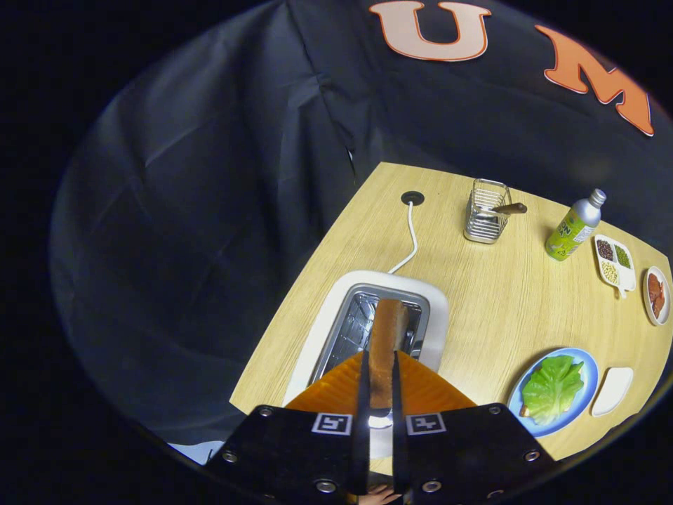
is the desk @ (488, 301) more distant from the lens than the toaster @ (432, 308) Yes.
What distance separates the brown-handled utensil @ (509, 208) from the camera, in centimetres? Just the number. 28
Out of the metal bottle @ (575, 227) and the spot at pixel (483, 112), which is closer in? metal bottle @ (575, 227)
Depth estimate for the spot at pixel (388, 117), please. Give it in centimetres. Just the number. 68
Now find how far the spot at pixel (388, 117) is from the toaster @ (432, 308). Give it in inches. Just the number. 31
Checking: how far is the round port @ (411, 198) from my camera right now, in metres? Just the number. 0.53
